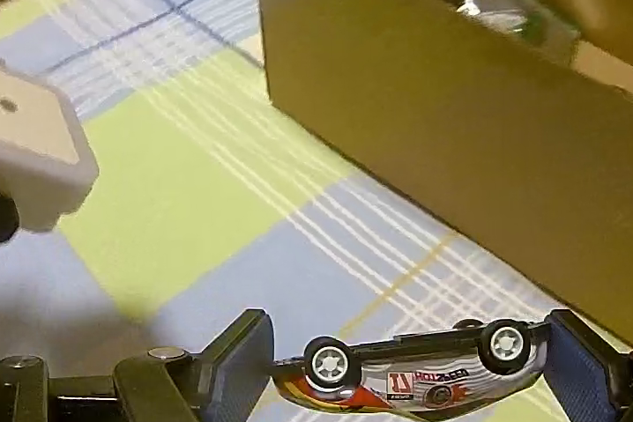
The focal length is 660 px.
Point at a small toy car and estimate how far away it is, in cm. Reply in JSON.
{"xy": [432, 377], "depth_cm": 12.4}
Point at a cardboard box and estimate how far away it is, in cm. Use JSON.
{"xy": [628, 214], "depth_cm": 25.0}
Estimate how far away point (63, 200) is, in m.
0.186
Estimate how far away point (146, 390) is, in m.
0.081
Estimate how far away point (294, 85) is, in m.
0.366
